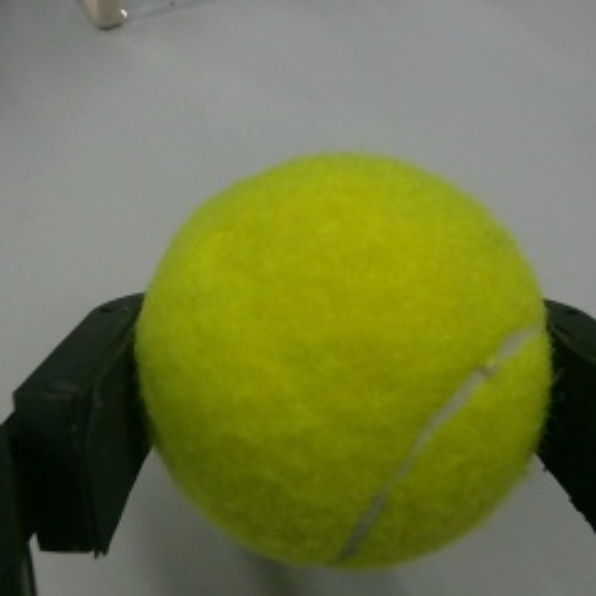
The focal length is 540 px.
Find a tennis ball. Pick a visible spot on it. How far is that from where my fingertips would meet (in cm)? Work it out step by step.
Where the fingertips would meet: pixel (329, 338), depth ≈ 11.2 cm
Tennis ball: pixel (343, 363), depth ≈ 6.7 cm
Forward = object depth − fingertip depth = 6.7 − 11.2 = -4.5 cm
Right of the fingertips ≈ -0.2 cm
Down from the fingertips ≈ 0.0 cm
Straight-line distance = √(forward² + right² + down²) = √((-4.5)² + (-0.2)² + 0.0²) = 4.5 cm
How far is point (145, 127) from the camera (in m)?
0.20
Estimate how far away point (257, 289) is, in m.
0.07
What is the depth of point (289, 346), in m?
0.07
